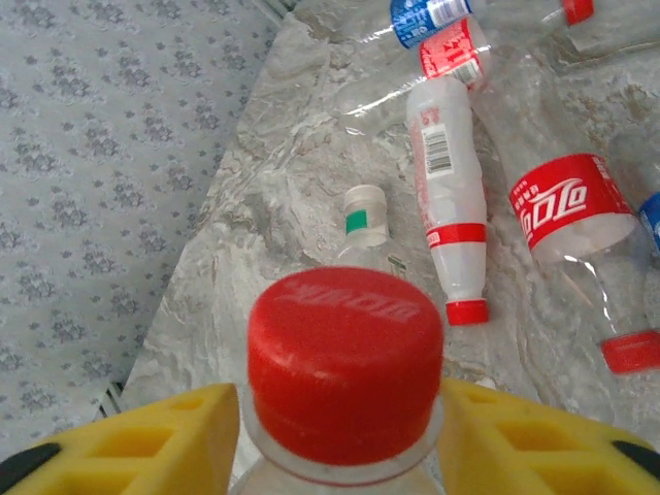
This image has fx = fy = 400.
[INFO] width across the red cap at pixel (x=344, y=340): 33 millimeters
